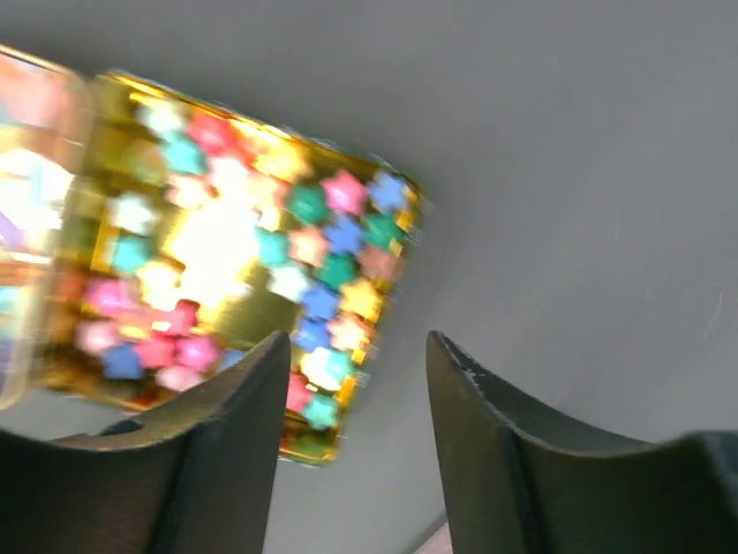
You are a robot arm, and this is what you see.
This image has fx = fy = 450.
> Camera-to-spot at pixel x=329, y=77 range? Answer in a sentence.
The spot at pixel x=329, y=77 is at a depth of 266 mm.
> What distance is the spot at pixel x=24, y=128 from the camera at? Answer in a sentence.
From the lens, the spot at pixel x=24, y=128 is about 256 mm away.
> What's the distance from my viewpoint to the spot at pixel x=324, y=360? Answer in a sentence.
From the look of it, the spot at pixel x=324, y=360 is 283 mm from the camera.
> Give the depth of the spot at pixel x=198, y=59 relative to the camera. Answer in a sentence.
From the lens, the spot at pixel x=198, y=59 is about 261 mm away.
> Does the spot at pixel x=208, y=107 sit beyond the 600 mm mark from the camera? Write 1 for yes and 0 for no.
0
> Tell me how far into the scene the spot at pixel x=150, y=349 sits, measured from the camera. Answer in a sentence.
The distance from the camera to the spot at pixel x=150, y=349 is 274 mm.
